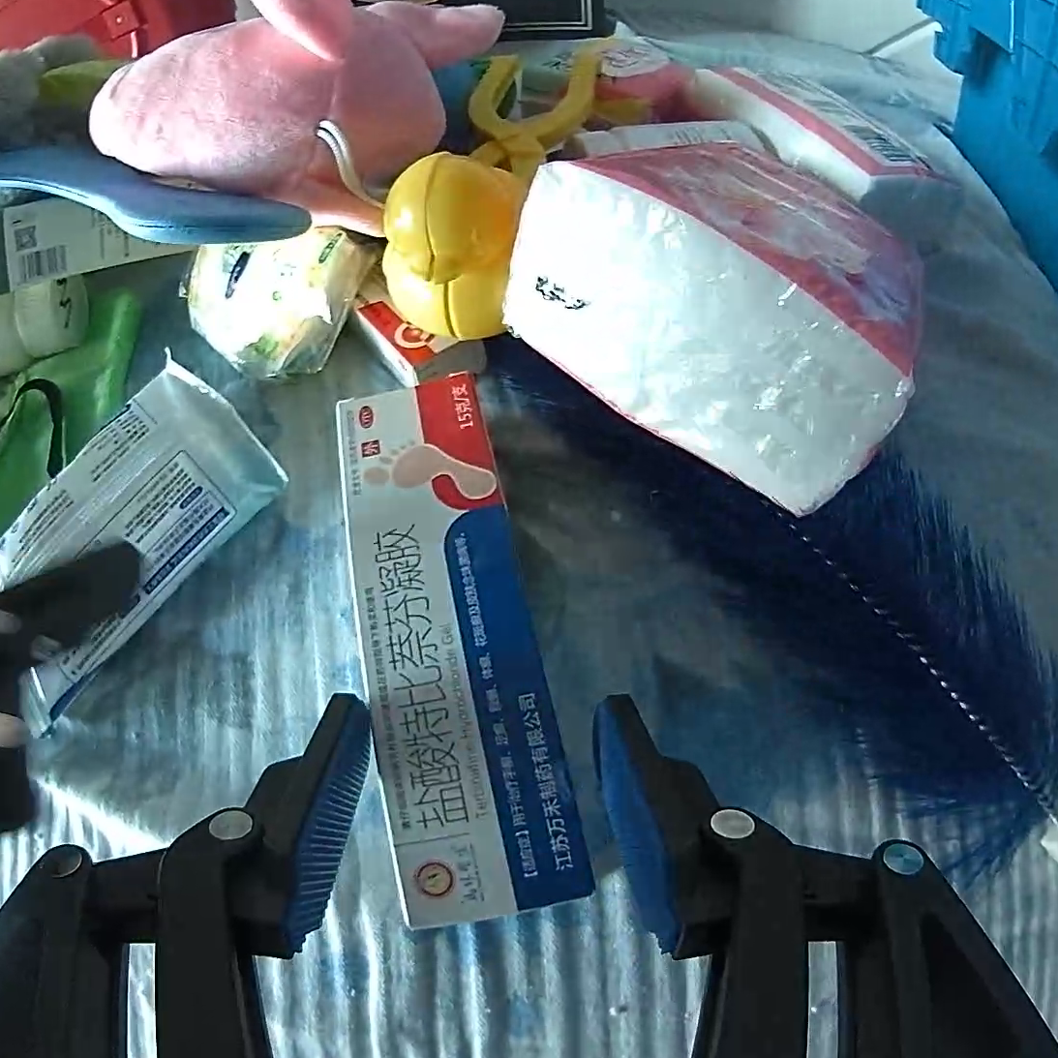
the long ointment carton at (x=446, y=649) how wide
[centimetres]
3.5 centimetres
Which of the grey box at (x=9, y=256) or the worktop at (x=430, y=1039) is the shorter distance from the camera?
Looks like the worktop.
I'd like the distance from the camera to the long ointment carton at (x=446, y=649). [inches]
4.5 inches.
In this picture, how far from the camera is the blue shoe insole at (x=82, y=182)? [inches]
5.7 inches or so.
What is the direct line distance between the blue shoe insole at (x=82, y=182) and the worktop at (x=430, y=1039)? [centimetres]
28.1 centimetres or so.
